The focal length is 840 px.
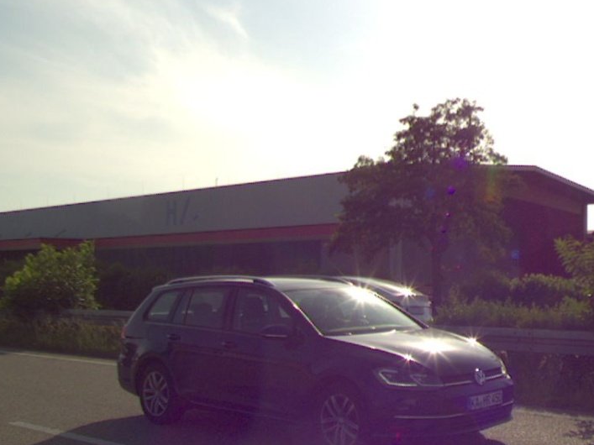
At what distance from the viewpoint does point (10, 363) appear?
15962 mm

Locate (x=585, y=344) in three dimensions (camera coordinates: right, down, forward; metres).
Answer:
(3.58, 1.47, 9.97)

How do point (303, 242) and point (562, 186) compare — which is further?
point (562, 186)

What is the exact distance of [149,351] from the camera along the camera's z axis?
8.67m

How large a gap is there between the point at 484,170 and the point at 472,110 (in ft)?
13.4

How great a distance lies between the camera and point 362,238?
3965 cm

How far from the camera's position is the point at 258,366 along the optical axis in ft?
25.8

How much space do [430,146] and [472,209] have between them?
8.25m

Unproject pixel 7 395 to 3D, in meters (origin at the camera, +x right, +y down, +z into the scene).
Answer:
(-3.72, 2.20, 11.55)

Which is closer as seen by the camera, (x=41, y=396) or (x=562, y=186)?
(x=41, y=396)

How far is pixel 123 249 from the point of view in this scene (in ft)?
255

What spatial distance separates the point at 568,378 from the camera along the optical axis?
9.90 metres

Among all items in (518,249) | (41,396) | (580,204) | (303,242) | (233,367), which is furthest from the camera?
(518,249)

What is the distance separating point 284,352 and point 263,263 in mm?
55211

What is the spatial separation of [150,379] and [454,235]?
112 ft

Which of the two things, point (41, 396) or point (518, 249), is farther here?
point (518, 249)

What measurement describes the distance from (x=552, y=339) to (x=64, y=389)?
585 centimetres

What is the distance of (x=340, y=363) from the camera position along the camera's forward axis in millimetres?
8202

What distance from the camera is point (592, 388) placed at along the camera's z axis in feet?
30.9

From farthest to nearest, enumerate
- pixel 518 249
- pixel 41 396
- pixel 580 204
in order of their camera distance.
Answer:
pixel 518 249 > pixel 580 204 > pixel 41 396

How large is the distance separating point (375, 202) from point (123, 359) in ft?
98.8

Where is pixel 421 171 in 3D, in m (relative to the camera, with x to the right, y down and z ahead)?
(5.90, -2.34, 39.21)

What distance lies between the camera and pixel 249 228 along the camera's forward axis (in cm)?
6430
